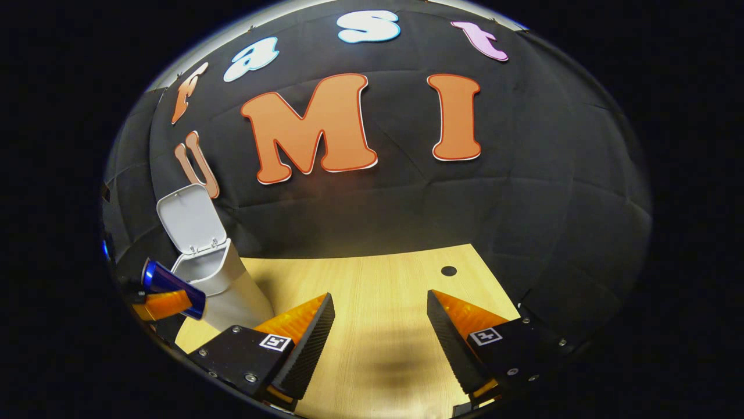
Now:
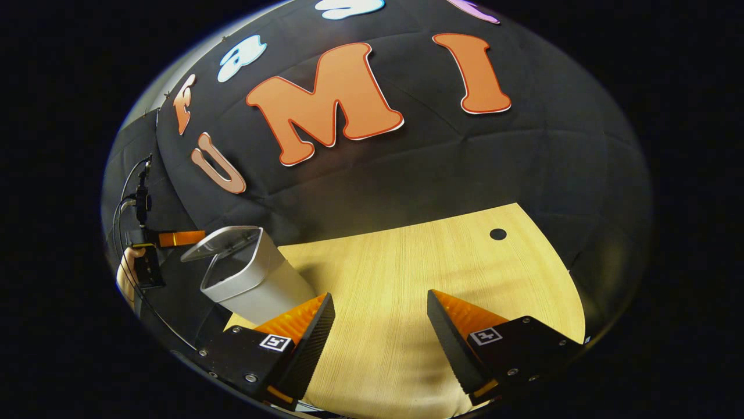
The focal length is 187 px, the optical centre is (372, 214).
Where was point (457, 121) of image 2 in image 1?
[425, 166]
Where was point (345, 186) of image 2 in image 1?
[312, 212]
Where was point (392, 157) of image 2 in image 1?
[360, 192]
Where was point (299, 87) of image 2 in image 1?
[292, 108]
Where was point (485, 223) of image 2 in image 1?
[438, 260]
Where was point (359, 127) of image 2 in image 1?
[336, 160]
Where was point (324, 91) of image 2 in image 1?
[312, 118]
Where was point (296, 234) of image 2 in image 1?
[258, 248]
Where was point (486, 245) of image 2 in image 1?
[436, 280]
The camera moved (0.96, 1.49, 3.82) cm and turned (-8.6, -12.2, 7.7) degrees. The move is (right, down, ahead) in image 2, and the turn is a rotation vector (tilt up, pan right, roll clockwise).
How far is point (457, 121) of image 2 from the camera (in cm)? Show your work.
Match in image 1: (425, 166)
Lens distortion: too large to triangulate
Depth by eye ≈ 35.8 cm
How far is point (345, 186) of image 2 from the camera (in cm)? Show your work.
Match in image 1: (312, 212)
Lens distortion: small
With the camera's turn undone = (312, 212) rotated by (8.6, 12.2, -7.7) degrees = (352, 190)
Disparity in x = 352 - 345 = 7 px, too small to triangulate
Depth by eye ≈ 49.0 cm
